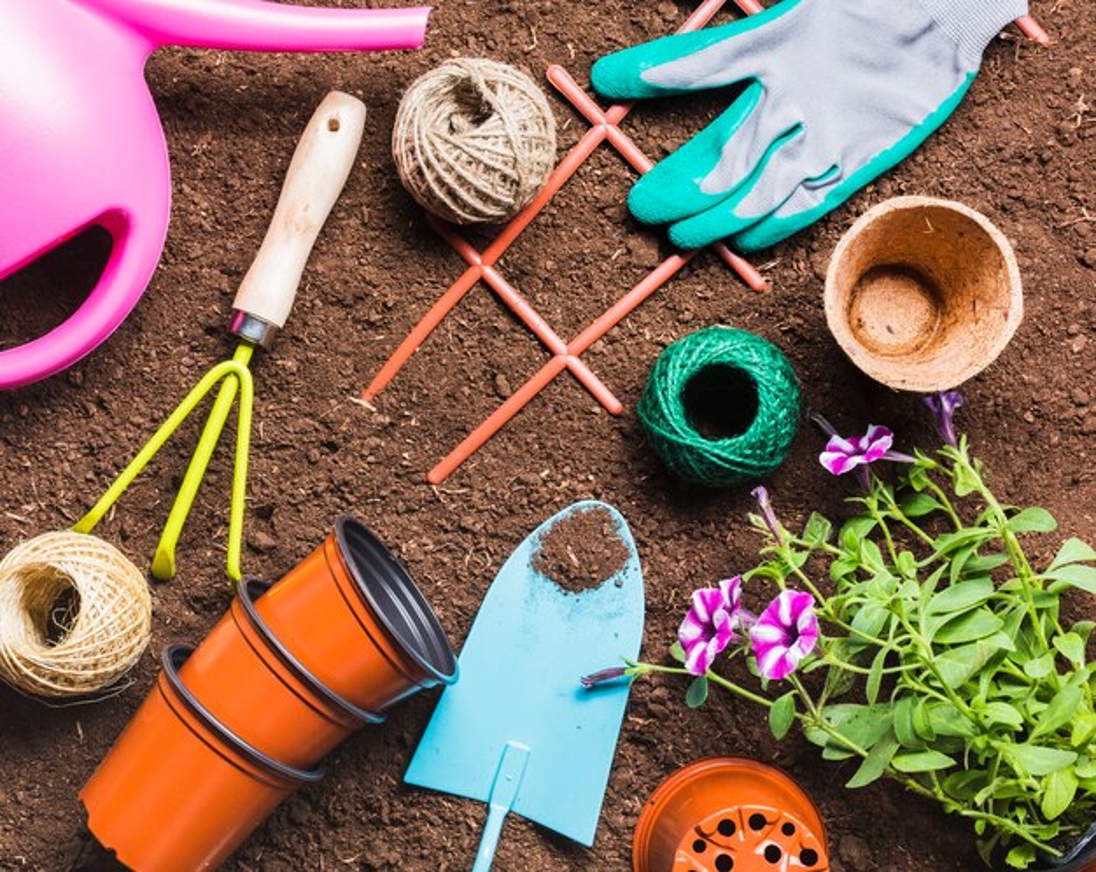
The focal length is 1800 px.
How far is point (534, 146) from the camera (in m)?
0.900
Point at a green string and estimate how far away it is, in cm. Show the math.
Pixel: (729, 382)
Endpoints: (681, 477), (760, 338)
Size in pixels = √((760 - 681)² + (477 - 338)²) = 160 px
Real size ≈ 8.0 cm
Distance = focal length × real size / size in pixels = 1800 × 8.0 / 160 = 90.0 cm
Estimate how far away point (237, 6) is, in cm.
90.3
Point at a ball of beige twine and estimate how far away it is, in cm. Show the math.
Pixel: (473, 140)
Endpoints: (463, 223), (485, 60)
Size in pixels = √((485 - 463)² + (223 - 60)²) = 164 px
Real size ≈ 8.2 cm
Distance = focal length × real size / size in pixels = 1800 × 8.2 / 164 = 90.0 cm
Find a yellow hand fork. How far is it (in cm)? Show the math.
Pixel: (252, 326)
Endpoints: (154, 575), (347, 95)
Size in pixels = √((347 - 154)² + (575 - 95)²) = 517 px
Real size ≈ 26.5 cm
Distance = focal length × real size / size in pixels = 1800 × 26.5 / 517 = 92.3 cm
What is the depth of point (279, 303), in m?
0.920
